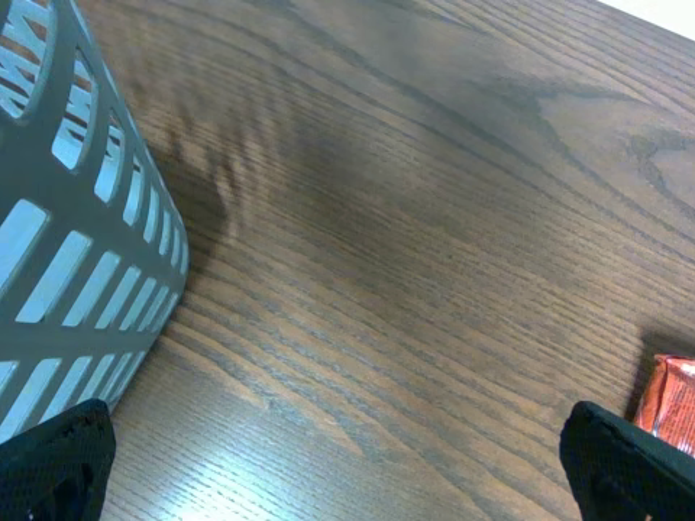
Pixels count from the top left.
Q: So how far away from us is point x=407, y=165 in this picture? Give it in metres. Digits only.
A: 0.300
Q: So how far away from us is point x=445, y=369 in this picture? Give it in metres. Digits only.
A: 0.276
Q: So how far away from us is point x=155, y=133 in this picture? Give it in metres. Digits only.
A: 0.290
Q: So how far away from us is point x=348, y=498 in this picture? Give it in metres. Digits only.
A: 0.257
